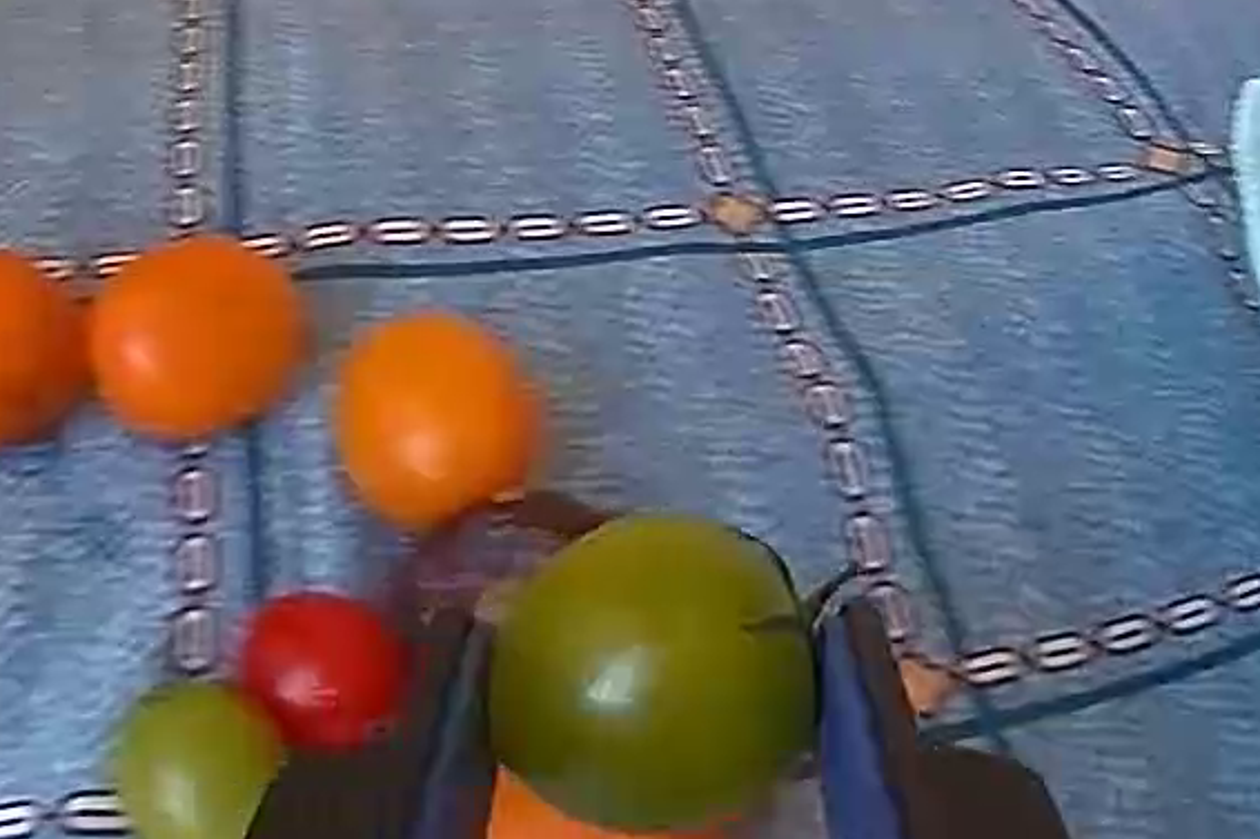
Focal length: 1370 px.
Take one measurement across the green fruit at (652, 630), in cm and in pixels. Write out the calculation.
Actual span ≈ 2.8 cm
Edge pixels: (652, 515), (652, 831)
Apparent span = 831 − 515 = 316 px
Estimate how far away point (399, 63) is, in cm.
34.2
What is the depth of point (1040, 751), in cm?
22.6
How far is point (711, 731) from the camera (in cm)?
11.0
